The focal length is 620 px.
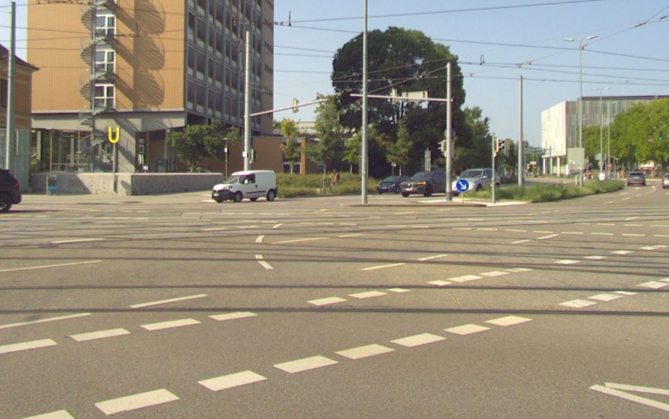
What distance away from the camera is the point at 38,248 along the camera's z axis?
13114 millimetres

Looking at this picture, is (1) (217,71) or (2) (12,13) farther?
(1) (217,71)

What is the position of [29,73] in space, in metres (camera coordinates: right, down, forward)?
(-28.31, -12.17, 55.27)

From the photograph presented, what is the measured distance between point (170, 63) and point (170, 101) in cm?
397

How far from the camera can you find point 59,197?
39.2 metres

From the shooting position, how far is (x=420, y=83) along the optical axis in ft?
242

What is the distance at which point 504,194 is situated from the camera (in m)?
35.8

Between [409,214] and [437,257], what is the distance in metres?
12.4

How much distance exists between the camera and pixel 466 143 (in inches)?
3135

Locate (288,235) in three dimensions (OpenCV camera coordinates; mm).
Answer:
(-1218, 642, 16472)

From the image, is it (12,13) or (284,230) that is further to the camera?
(12,13)

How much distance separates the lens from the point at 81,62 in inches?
2502

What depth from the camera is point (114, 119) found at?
63.8 m

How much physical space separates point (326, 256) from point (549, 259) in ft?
14.0

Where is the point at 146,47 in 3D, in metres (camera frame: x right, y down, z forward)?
(-19.53, -16.19, 62.56)

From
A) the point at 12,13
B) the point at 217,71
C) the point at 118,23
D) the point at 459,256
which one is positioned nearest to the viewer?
the point at 459,256

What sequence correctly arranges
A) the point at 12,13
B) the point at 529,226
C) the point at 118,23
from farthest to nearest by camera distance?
the point at 118,23 → the point at 12,13 → the point at 529,226

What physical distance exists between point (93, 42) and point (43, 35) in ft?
24.5

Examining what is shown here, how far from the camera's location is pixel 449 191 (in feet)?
111

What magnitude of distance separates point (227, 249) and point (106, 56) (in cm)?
5716

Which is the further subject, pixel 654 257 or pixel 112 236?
pixel 112 236

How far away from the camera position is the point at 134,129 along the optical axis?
63545 millimetres

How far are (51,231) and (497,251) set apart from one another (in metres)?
11.8
